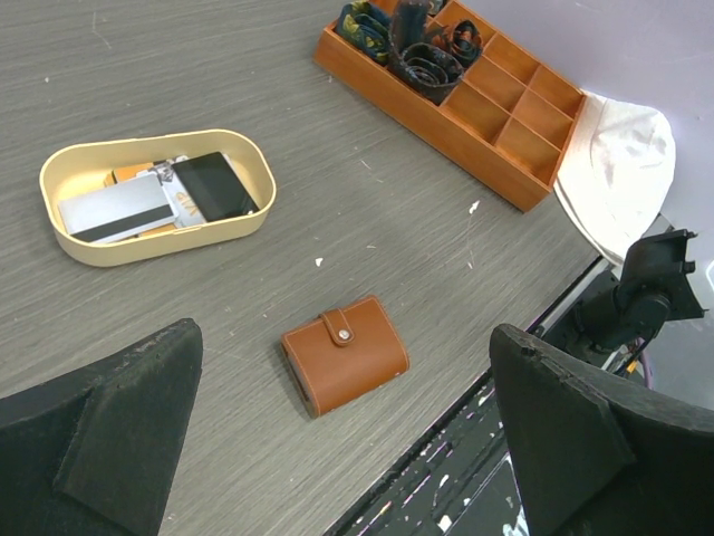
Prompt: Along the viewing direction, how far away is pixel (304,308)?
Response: 45.5 centimeters.

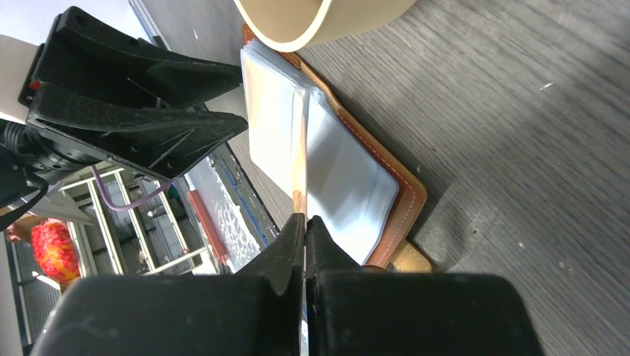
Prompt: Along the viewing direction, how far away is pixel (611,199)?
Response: 7.8 centimeters.

